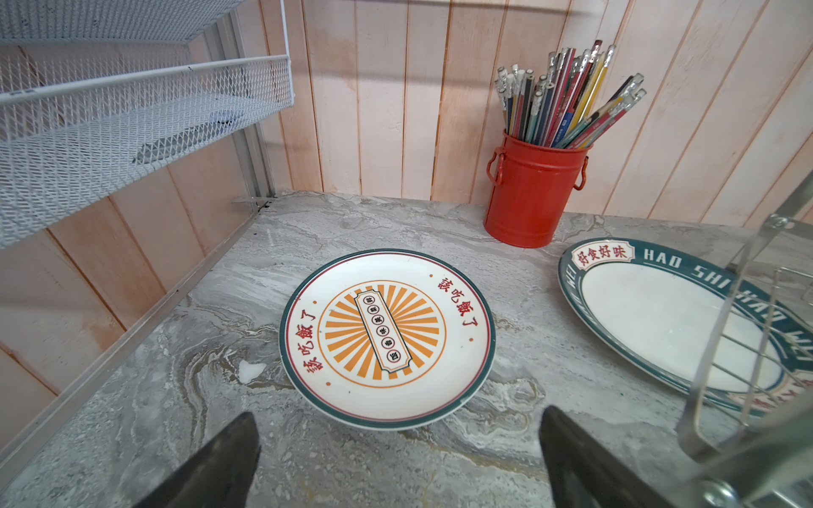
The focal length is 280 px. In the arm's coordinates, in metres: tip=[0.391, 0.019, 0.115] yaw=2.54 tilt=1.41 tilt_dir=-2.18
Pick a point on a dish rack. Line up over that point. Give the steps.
Dish rack: pixel (103, 117)
Where the gripper would land: below the picture
Error right in the picture ≈ -0.166 m
Error up in the picture ≈ 0.132 m
Picture right, in the arm's axes = (cos(yaw), sin(yaw)) = (cos(2.54), sin(2.54)) = (-0.824, 0.566)
Picture up, in the arm's axes = (-sin(yaw), cos(yaw)) = (-0.566, -0.824)
Move = error right × picture right + error up × picture up = -0.166 × (-0.824, 0.566) + 0.132 × (-0.566, -0.824) = (0.062, -0.203) m
Target = tip + move = (0.391, 0.019) + (0.062, -0.203) = (0.453, -0.184) m
Length of the move = √(0.062² + (-0.203)²) = 0.212 m
Lined up to begin with (within 0.02 m)? 0.212 ≥ 0.02, so no
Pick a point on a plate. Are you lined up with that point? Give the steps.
Plate: pixel (388, 323)
Where the gripper would land: below the picture
Error right in the picture ≈ -0.005 m
Error up in the picture ≈ 0.134 m
Picture right, in the arm's axes = (cos(yaw), sin(yaw)) = (cos(2.54), sin(2.54)) = (-0.824, 0.566)
Picture up, in the arm's axes = (-sin(yaw), cos(yaw)) = (-0.566, -0.824)
Move = error right × picture right + error up × picture up = -0.005 × (-0.824, 0.566) + 0.134 × (-0.566, -0.824) = (-0.072, -0.113) m
Target = tip + move = (0.391, 0.019) + (-0.072, -0.113) = (0.319, -0.094) m
Length of the move = √((-0.072)² + (-0.113)²) = 0.134 m
Lined up (within 0.02 m)? 0.134 ≥ 0.02, so no
